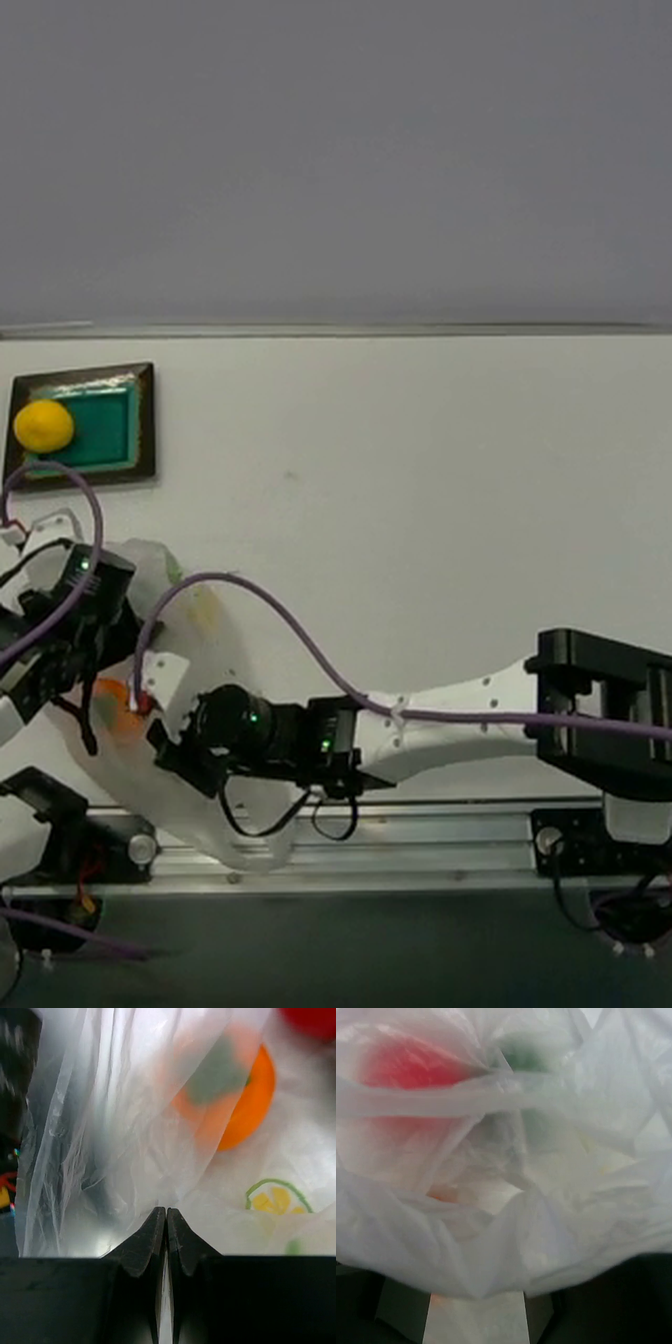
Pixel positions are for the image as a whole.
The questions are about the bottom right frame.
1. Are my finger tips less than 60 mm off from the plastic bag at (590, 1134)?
Nope
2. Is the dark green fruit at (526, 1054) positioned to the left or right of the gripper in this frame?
right
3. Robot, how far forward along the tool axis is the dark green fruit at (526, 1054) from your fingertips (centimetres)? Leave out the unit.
13.7
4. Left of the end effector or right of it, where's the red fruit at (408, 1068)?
left
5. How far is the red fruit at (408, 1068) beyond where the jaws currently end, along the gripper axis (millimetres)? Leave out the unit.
113
